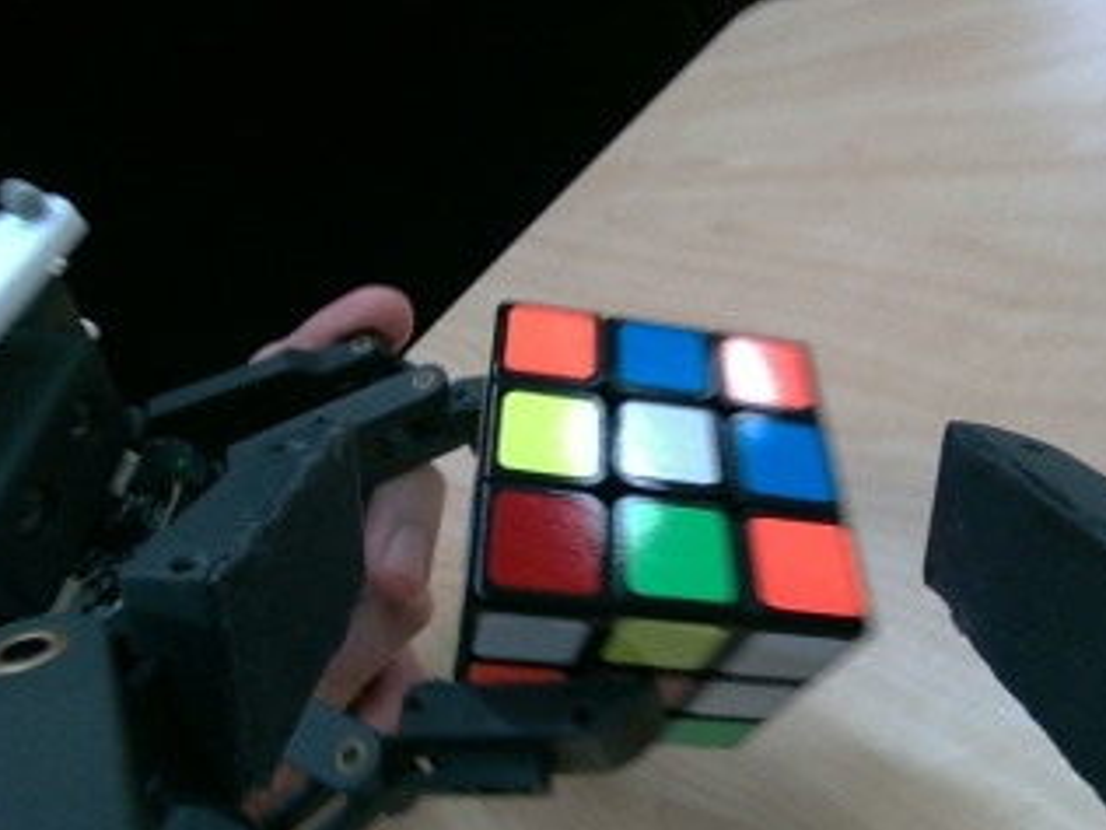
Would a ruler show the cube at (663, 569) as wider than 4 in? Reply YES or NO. NO
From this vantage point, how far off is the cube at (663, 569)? 0.112 m, roughly.
